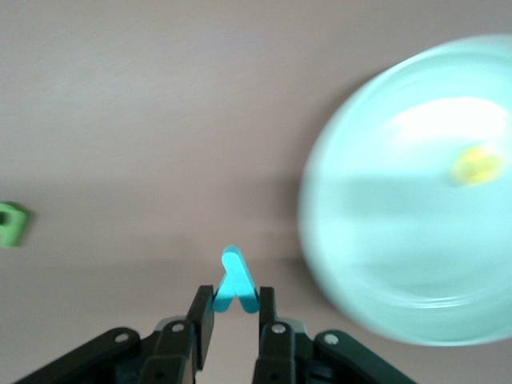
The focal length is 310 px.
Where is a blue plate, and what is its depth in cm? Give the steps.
Position in the image: (406, 204)
Edges: (405, 62), (405, 341)
Span in the image = 341 - 62 = 279 px
Physical span ≈ 18.7 cm
Depth = focal length · physical span / span in the image = 310 · 18.7 / 279 = 20.8 cm
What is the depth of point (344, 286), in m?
0.22
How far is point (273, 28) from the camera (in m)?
0.20
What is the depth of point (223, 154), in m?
0.22
